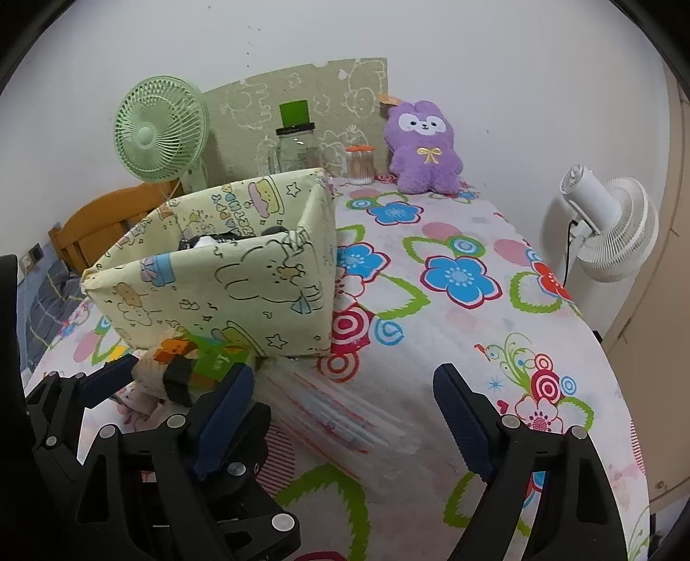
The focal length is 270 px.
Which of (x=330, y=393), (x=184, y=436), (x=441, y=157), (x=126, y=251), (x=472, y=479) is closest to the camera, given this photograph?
(x=184, y=436)

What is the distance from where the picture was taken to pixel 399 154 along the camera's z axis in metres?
0.422

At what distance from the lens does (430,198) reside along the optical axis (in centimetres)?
41.1

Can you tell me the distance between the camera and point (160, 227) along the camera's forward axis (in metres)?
0.235

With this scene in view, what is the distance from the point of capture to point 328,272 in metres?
0.180

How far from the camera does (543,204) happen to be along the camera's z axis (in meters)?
0.536

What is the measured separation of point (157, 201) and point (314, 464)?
76.2 cm

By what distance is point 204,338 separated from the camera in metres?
0.163

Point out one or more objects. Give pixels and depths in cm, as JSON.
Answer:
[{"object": "flower-printed tablecloth", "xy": [496, 345], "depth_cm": 17.3}]

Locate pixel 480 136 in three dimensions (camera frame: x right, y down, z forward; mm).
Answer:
(313, -363, 467)

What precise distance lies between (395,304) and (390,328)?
2.7cm

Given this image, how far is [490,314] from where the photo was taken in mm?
198

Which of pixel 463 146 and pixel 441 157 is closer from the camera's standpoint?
pixel 441 157

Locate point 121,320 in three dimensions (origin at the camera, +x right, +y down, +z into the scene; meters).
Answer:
(-0.174, 0.019, 0.155)

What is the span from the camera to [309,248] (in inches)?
5.17

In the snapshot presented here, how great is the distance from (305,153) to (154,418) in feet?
1.461

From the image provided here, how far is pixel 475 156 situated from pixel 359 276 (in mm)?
486

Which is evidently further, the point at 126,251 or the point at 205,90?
the point at 205,90
